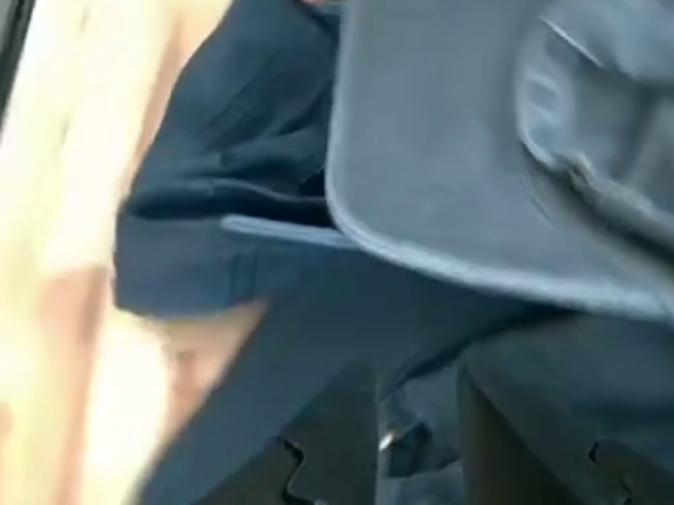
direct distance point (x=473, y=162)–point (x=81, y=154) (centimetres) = 26.5
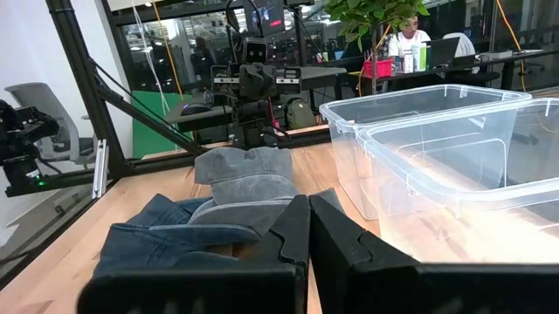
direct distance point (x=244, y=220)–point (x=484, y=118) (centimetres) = 35.1
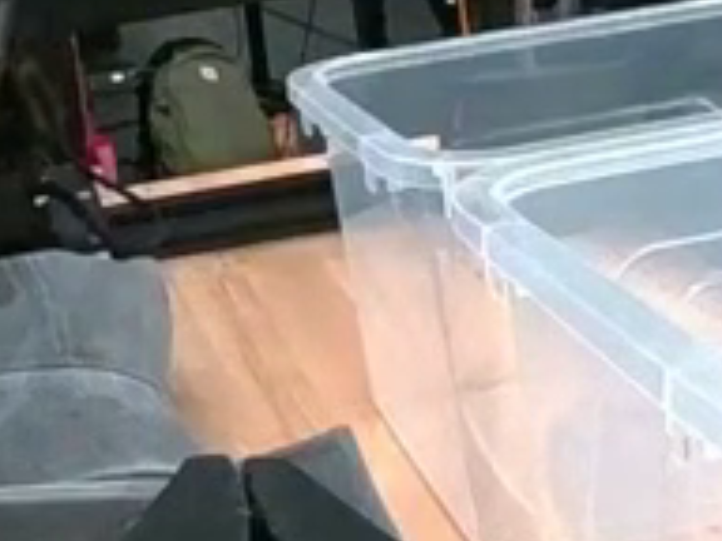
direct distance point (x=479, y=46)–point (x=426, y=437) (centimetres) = 16.9
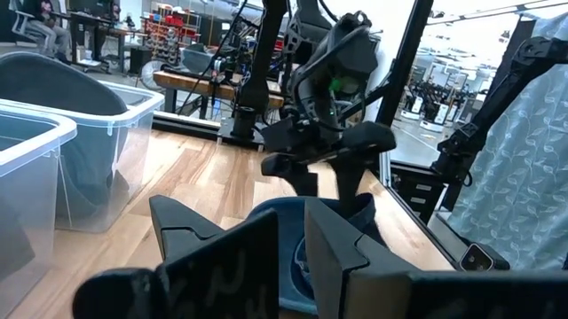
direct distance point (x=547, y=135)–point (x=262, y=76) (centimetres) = 242.3
